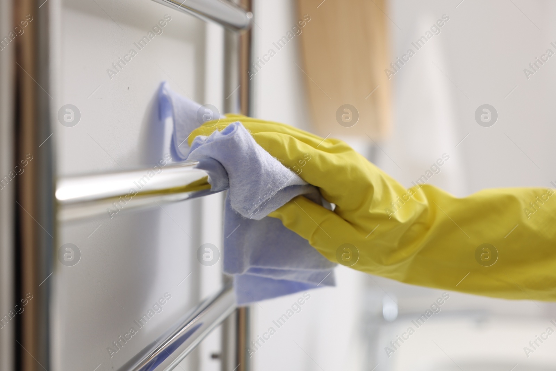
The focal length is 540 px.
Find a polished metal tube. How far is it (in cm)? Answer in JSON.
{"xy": [128, 190], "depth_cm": 36.4}
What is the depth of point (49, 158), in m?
0.312
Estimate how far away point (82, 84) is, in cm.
44.8
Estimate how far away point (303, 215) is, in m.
0.510
